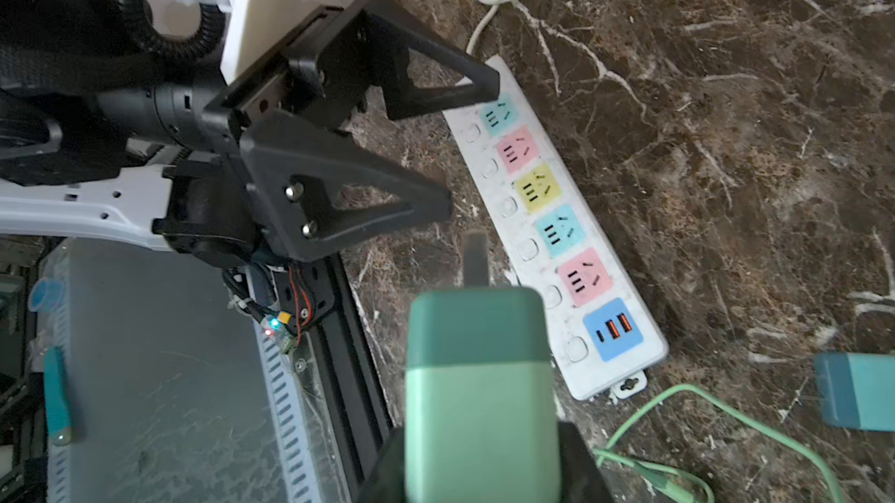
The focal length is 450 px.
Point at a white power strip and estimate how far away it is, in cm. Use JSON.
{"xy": [607, 340], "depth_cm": 33.3}
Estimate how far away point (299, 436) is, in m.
0.448
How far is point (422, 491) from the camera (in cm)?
7.2
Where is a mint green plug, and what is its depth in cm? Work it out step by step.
Pixel: (483, 448)
Edges: (405, 442), (558, 442)
Span in pixels = 558 − 405 = 153 px
Actual span ≈ 2.6 cm
Distance = focal length × actual span / span in pixels = 450 × 2.6 / 153 = 7.6 cm
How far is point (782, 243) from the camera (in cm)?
33.3
